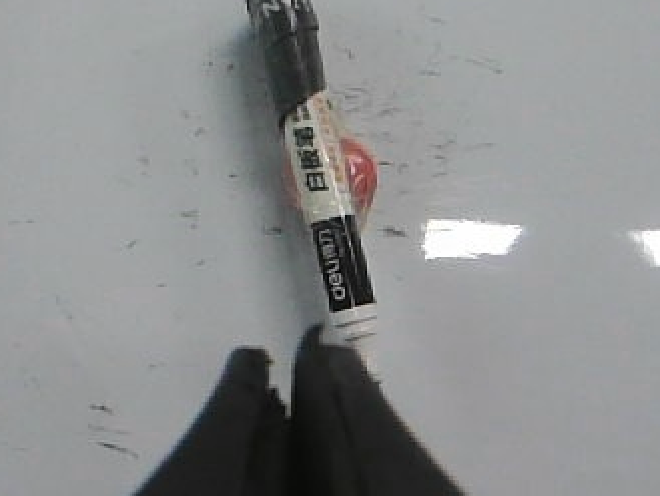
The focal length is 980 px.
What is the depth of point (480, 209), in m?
0.32
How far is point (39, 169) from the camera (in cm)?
32.9
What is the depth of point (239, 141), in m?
0.33
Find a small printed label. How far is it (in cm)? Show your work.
Pixel: (340, 250)
Edge pixels: (331, 217), (352, 307)
Size in the image = √((352 - 331)² + (307 - 217)²) = 92 px
True size ≈ 2.8 cm
Distance from the camera = focal length · true size / size in the image = 980 · 2.8 / 92 = 29.8 cm
